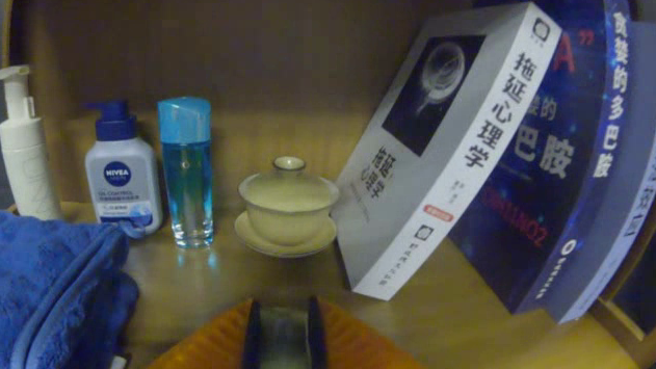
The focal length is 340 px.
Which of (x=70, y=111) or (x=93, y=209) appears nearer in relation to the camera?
(x=70, y=111)

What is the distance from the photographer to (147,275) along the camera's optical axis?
0.224 meters

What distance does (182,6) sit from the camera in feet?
0.828

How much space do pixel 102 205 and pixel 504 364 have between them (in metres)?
0.338

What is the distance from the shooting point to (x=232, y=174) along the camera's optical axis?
0.330 metres

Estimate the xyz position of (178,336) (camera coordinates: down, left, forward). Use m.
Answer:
(0.108, 0.088, 0.175)

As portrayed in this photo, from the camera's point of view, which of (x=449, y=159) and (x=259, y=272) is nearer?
(x=449, y=159)

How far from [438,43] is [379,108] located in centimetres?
9.8

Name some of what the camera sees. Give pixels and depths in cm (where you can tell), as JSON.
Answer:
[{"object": "dark blue book", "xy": [565, 172], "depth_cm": 17.8}, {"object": "lidded tea bowl", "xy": [286, 201], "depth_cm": 24.5}, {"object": "squat pump bottle", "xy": [122, 174], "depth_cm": 23.9}, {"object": "wooden shelf", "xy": [445, 317], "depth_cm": 21.3}, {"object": "tall white pump bottle", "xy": [23, 147], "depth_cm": 19.4}, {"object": "folded blue towel", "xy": [3, 301]}]

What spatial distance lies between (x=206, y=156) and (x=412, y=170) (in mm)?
150

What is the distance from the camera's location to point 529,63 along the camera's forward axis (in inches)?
6.51

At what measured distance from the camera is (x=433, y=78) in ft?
0.804

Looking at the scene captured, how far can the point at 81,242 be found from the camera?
167mm

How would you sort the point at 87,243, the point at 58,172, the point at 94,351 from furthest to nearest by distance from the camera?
the point at 58,172 > the point at 87,243 > the point at 94,351

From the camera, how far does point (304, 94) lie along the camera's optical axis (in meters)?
0.315

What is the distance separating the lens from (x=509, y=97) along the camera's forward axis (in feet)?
0.568

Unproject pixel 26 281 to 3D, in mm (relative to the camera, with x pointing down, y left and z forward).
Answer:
(60, 151, 116)

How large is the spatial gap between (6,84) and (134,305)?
22.6 cm
